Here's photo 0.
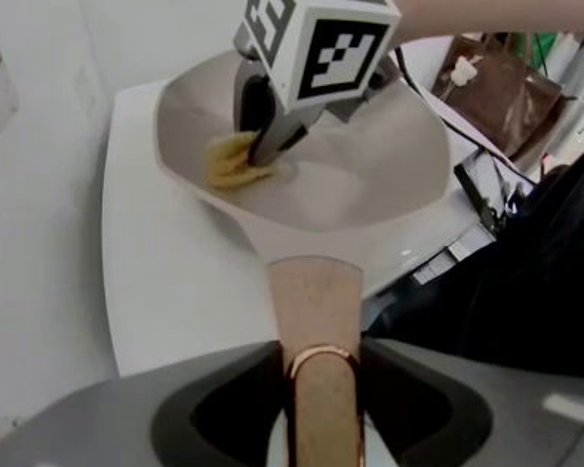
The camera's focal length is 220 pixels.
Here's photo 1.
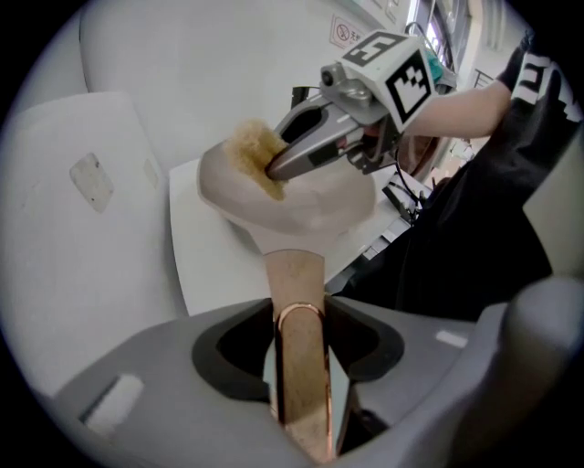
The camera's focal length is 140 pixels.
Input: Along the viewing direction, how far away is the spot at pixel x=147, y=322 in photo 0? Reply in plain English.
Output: Approximately 132mm.
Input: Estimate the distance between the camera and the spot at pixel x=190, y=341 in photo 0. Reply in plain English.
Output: Maybe 132mm.
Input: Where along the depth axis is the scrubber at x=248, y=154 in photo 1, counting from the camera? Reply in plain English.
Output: Its depth is about 109mm.
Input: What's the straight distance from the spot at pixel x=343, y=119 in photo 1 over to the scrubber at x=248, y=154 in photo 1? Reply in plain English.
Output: 92mm
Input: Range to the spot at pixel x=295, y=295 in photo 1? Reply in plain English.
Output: Approximately 89mm.
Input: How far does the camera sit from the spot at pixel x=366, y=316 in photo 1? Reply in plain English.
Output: Roughly 57mm.
